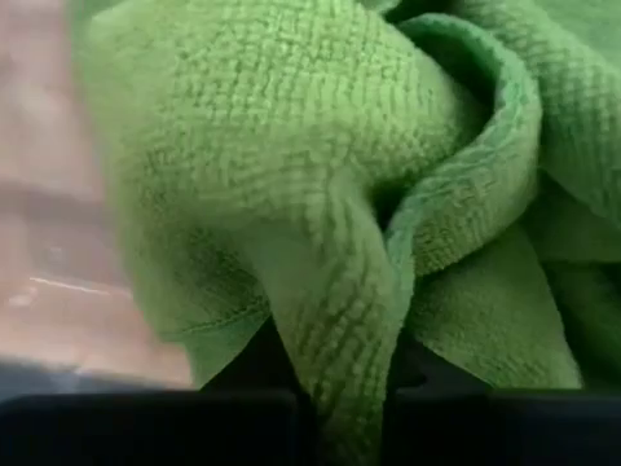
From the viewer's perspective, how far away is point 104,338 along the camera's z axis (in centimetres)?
18.9

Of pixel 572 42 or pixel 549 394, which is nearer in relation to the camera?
pixel 549 394

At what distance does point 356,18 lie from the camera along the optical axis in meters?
0.084

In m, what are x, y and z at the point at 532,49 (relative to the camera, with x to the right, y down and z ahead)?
(0.049, -0.040, 0.095)

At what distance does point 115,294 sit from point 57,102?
8.1 cm

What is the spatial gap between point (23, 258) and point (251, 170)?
140mm

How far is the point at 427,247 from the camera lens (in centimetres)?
8.5

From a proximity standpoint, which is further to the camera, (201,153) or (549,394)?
(201,153)

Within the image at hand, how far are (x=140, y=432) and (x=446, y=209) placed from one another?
0.067 metres

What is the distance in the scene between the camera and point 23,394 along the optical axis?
8.07 inches

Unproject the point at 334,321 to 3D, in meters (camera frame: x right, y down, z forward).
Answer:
(0.004, 0.015, 0.070)

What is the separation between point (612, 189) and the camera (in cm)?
9.0

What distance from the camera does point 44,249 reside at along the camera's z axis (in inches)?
6.44

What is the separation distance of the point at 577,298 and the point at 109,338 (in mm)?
184

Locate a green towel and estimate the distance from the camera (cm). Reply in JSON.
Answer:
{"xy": [383, 194], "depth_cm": 8.2}

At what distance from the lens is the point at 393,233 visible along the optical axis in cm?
7.8

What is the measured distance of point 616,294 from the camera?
121mm

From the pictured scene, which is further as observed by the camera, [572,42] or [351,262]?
[572,42]
